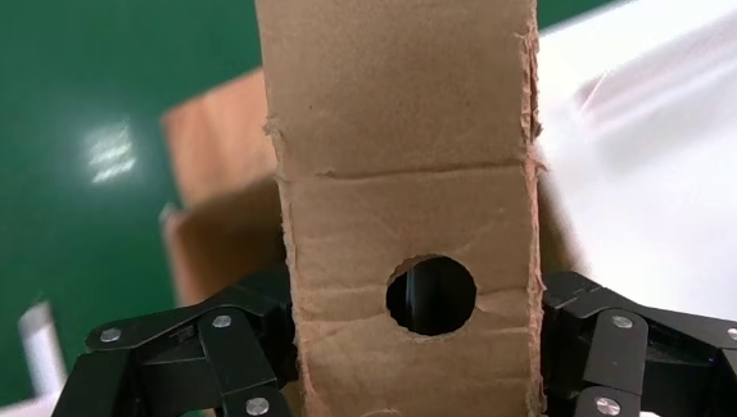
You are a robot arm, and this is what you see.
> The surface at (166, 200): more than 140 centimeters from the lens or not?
no
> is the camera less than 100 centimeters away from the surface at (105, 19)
yes
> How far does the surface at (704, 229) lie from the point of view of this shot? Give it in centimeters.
53.2
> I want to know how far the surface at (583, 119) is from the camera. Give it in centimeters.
54.9
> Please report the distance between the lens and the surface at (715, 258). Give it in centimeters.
53.0
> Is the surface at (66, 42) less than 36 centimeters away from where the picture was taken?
no
